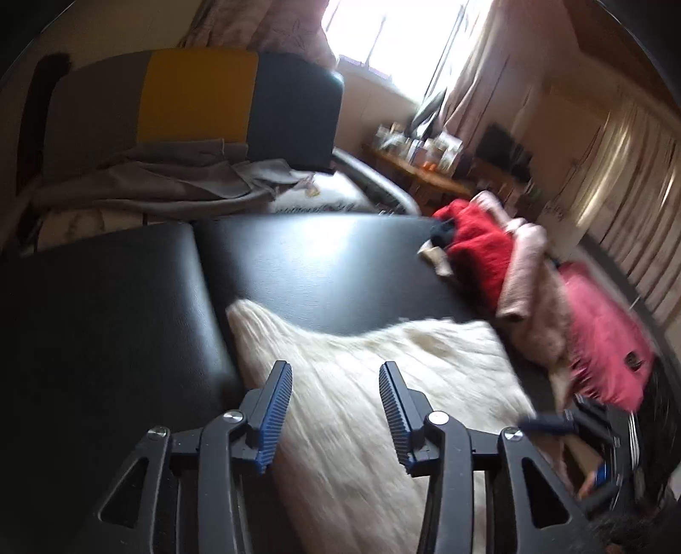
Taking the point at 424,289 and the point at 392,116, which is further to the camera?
the point at 392,116

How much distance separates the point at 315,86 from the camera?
76.2cm

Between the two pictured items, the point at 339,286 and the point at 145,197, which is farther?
the point at 145,197

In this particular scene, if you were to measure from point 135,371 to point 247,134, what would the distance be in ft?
2.730

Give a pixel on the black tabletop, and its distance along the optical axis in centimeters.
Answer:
(324, 264), 38.1 centimeters

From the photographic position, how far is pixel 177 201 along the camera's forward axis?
537 millimetres

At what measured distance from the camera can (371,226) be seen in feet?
1.730

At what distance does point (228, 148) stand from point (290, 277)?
0.615 meters

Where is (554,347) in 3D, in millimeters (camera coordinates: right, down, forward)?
(417, 98, 358)

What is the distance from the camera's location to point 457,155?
1.284 meters

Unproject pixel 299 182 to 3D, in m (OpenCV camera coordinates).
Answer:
(-0.110, -0.356, 0.765)

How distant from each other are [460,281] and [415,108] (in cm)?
144.6

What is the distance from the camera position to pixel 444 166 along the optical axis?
1296mm

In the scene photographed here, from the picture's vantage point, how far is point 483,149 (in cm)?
170.0

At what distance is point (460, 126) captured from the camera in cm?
130.2

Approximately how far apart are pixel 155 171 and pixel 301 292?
0.586 meters

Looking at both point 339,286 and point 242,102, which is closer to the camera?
point 339,286

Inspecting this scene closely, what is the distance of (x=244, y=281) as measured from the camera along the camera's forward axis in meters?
0.309
